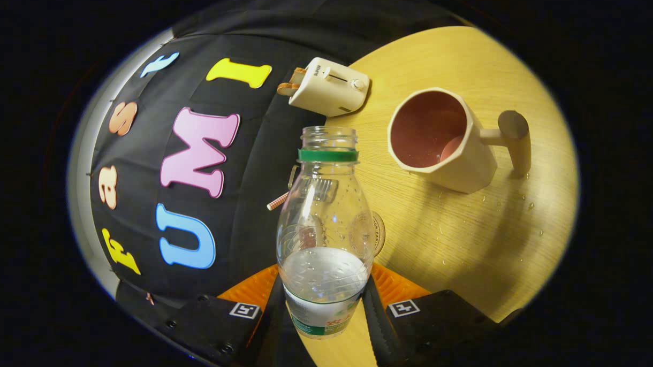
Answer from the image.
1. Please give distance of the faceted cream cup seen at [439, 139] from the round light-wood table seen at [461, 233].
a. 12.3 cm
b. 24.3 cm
a
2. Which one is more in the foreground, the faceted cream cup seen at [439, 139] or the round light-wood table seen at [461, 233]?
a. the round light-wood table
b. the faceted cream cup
a
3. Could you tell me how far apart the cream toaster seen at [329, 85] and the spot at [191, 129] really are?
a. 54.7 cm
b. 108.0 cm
a
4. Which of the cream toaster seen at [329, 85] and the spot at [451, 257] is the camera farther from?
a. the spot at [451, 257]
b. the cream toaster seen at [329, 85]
b
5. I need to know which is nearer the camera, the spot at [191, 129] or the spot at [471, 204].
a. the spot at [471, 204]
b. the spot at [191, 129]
a
